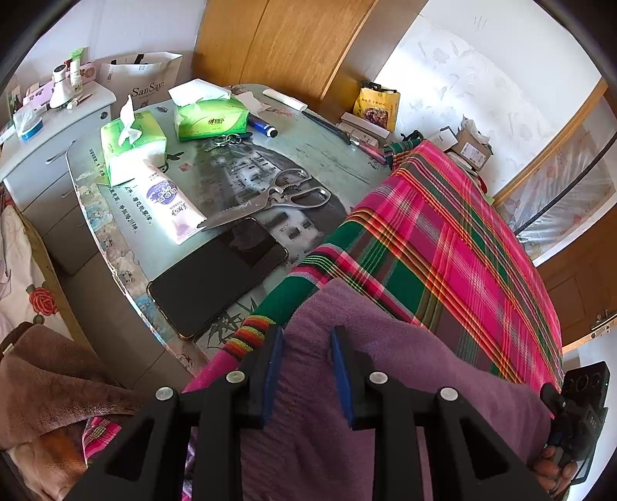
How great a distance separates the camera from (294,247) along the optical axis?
31.4 cm

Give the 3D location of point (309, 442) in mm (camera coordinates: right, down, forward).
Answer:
(2, 86, 94)

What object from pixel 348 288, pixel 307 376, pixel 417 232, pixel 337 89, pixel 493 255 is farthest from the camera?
pixel 337 89

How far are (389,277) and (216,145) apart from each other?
1.208ft

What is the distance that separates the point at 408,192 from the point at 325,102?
2.591 feet

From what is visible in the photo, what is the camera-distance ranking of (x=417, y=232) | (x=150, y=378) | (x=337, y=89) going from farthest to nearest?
(x=337, y=89) > (x=150, y=378) > (x=417, y=232)

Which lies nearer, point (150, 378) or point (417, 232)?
point (417, 232)

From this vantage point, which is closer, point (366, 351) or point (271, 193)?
point (366, 351)

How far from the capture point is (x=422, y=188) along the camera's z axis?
279 mm

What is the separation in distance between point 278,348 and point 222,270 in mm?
174

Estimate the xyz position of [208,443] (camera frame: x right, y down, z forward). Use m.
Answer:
(-0.025, 0.046, 0.045)

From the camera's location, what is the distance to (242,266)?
26.6 centimetres

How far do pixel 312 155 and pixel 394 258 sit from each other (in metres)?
0.329

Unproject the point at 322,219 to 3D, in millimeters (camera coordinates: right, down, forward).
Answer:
(27, -78, 357)

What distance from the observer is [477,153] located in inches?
33.00

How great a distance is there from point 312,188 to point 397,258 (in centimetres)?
23.5

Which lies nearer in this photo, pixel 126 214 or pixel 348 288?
pixel 348 288

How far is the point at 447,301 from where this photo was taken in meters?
0.197

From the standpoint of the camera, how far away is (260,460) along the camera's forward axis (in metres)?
0.082

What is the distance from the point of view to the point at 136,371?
1.791 ft

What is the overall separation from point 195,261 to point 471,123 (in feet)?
4.405

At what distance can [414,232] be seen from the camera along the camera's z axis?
0.738 feet

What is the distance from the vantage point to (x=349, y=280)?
167 millimetres
